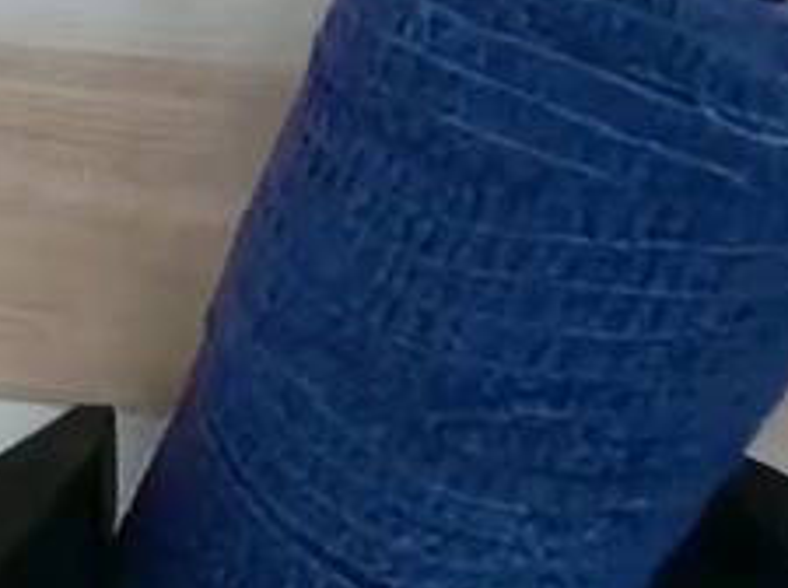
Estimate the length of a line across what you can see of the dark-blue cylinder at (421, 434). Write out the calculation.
True size ≈ 3.8 cm
Edges: (202, 350), (686, 535)
Apparent size = √((686 − 202)² + (535 − 350)²) = 518 px
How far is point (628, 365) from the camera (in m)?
0.073
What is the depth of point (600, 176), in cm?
6.9
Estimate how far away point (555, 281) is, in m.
0.072
